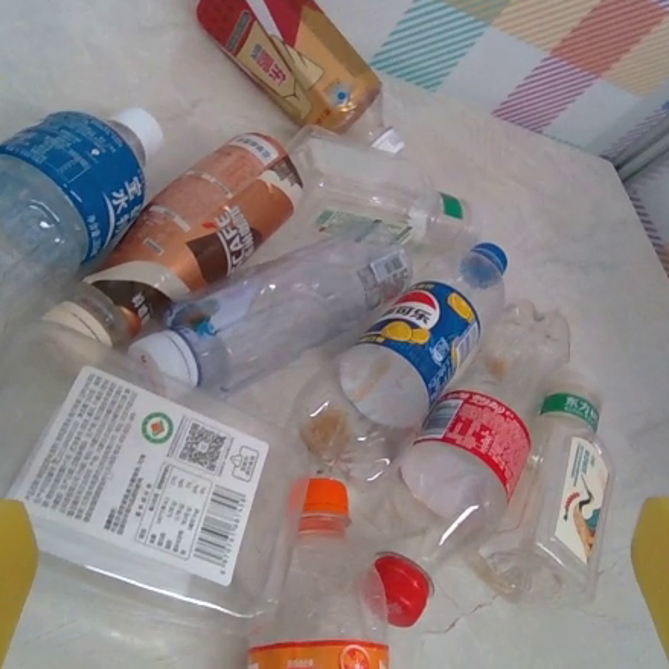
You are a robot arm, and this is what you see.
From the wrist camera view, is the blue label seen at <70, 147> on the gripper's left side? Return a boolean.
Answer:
true
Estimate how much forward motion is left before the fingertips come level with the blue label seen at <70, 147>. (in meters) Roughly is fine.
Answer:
0.20 meters
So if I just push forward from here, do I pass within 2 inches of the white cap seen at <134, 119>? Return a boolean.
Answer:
false
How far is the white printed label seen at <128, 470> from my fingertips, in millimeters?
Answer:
157 millimeters
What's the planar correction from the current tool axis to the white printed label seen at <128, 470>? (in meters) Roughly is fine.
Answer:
left by 0.08 meters and down by 0.08 meters
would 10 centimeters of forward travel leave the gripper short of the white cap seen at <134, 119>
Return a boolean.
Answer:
true
